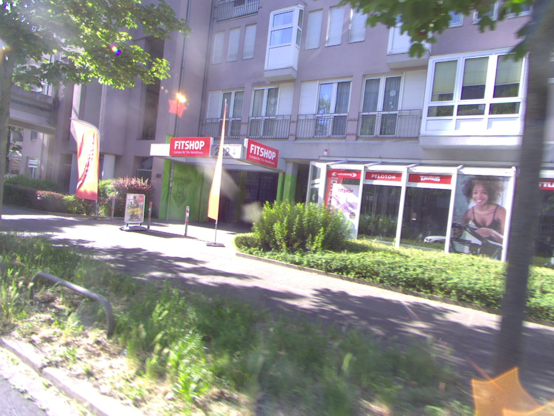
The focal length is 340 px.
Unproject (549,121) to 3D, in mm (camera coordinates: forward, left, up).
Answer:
(1647, -1356, 411)

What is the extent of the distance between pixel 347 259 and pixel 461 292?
83.7 inches

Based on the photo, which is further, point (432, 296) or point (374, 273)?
point (374, 273)

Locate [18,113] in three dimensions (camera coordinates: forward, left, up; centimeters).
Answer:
(2029, 1467, 516)

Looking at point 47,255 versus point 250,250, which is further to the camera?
point 250,250

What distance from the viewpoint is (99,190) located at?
16.2 metres

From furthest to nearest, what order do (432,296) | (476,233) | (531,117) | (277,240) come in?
(476,233) > (277,240) > (432,296) > (531,117)

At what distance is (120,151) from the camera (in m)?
17.5

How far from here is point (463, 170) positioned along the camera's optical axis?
360 inches

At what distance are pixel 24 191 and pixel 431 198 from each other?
16732 mm

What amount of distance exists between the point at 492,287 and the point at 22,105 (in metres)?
24.3

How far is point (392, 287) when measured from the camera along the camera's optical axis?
20.1 ft

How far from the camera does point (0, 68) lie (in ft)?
19.3

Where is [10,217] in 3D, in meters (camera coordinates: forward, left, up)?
(11.75, 8.80, -0.31)

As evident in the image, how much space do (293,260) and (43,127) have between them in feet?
69.8

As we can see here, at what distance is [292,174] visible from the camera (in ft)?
47.6

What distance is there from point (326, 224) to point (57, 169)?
19592mm

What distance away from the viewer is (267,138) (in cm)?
1528

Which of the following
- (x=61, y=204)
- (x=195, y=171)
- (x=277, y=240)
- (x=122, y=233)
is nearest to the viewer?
(x=277, y=240)

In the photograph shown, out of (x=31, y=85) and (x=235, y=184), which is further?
(x=235, y=184)

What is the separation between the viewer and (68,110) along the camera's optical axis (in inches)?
837

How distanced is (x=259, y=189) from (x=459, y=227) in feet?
45.9

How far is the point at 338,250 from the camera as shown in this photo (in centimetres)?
758
